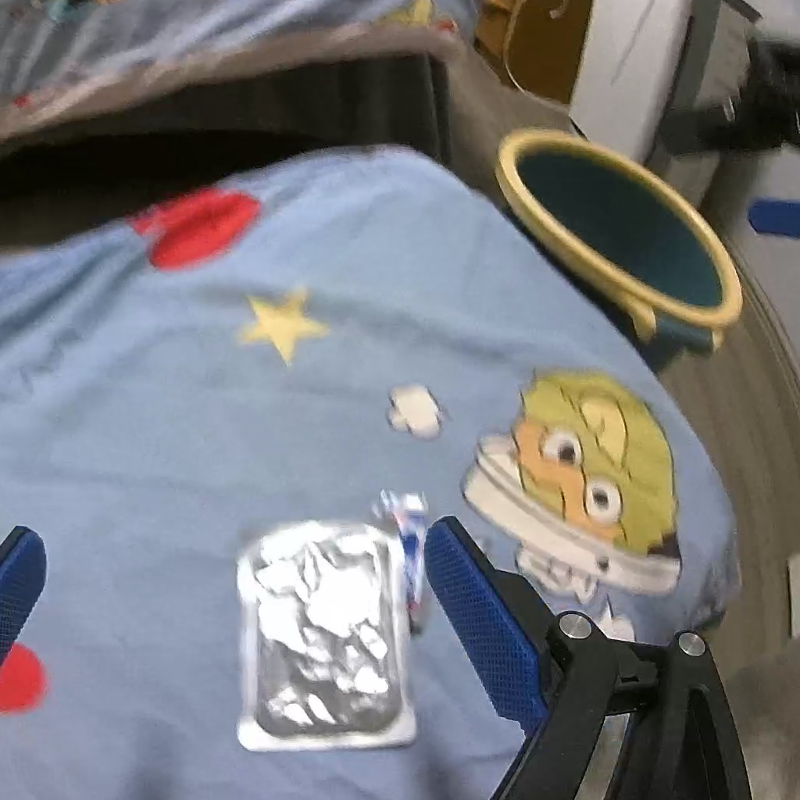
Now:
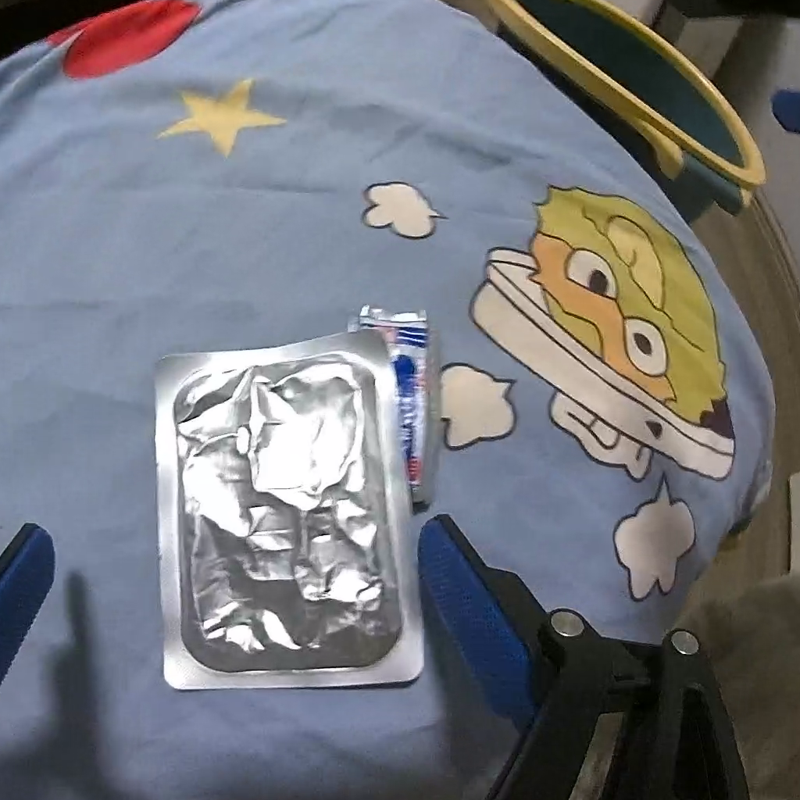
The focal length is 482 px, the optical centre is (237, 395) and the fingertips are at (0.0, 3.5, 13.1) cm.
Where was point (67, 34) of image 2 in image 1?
[148, 220]
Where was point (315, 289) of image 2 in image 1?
[351, 480]
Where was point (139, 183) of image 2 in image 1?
[221, 383]
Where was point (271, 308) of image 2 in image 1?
[319, 493]
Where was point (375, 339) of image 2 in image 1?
[390, 518]
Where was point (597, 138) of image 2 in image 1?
[583, 316]
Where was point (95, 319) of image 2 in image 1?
[191, 492]
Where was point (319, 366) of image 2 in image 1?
[352, 536]
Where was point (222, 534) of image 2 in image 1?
[286, 649]
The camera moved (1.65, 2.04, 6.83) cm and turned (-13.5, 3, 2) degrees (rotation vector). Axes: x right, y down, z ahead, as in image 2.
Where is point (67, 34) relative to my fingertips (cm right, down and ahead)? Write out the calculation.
In image 1: (148, 220)
Lens distortion: too large to triangulate
Depth: about 20.4 cm
Right of the camera: about -9.6 cm
Down from the camera: about -20.5 cm
From the fingertips = (right, down, depth) - fingertips = (-9.6, -20.5, 20.4) - (0.0, 3.5, 13.1) = (-9.6, -24.0, 7.3) cm
Would closing now pinch that exact spot? no
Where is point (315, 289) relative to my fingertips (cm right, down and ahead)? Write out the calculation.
In image 1: (351, 480)
Lens distortion: too large to triangulate
Depth: about 15.6 cm
Right of the camera = (x - centre x) * depth / focal length = (315 - 237) * 15.6 / 482 = 2.5 cm
Down from the camera = (y - centre y) * depth / focal length = (289 - 395) * 15.6 / 482 = -3.4 cm
From the fingertips = (right, down, depth) - fingertips = (2.5, -3.4, 15.6) - (0.0, 3.5, 13.1) = (2.5, -6.9, 2.5) cm
Would closing now pinch that exact spot? no
